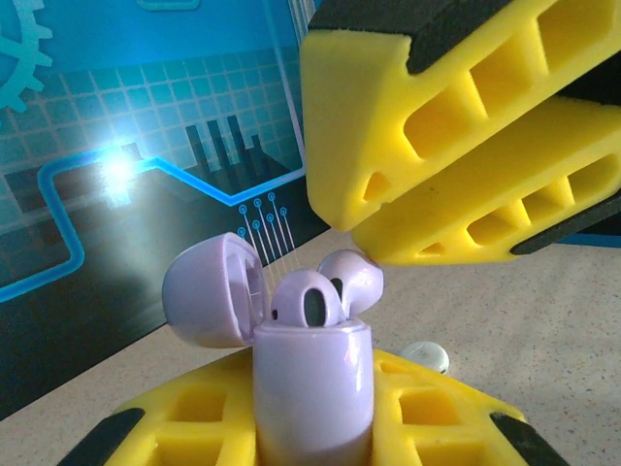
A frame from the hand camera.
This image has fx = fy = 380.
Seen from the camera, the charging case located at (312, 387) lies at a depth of 5.4 cm.
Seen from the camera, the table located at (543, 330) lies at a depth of 39.7 cm.
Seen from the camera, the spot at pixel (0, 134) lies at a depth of 47.2 cm.
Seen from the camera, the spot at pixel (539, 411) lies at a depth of 31.0 cm.
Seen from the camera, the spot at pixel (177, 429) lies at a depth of 5.6 cm.
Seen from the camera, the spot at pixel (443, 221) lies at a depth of 8.2 cm.
